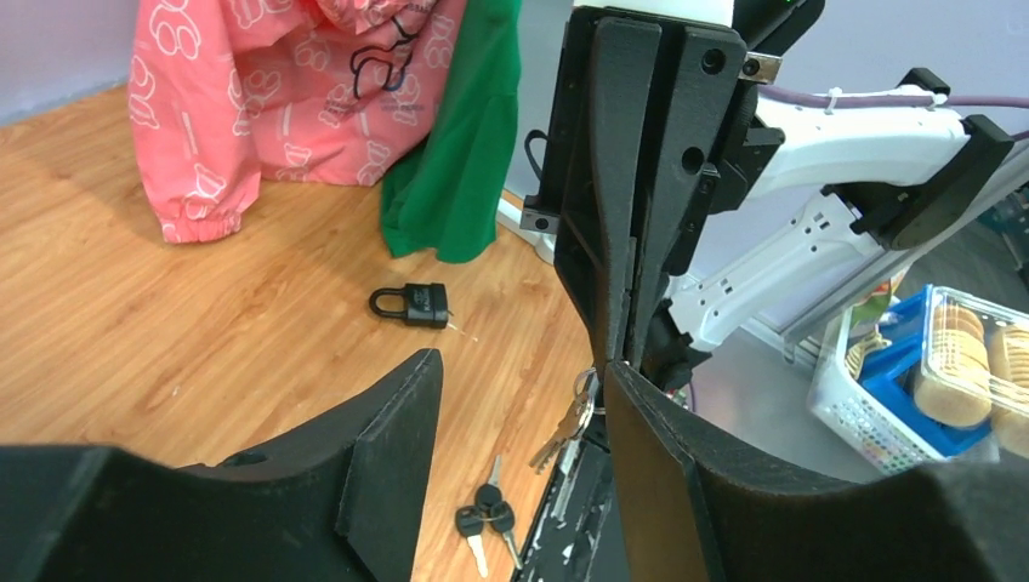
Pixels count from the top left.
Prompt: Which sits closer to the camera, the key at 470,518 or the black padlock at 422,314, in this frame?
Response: The key

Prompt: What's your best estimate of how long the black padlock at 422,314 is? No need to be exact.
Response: 3 inches

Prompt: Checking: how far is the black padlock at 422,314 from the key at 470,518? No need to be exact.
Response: 9 inches

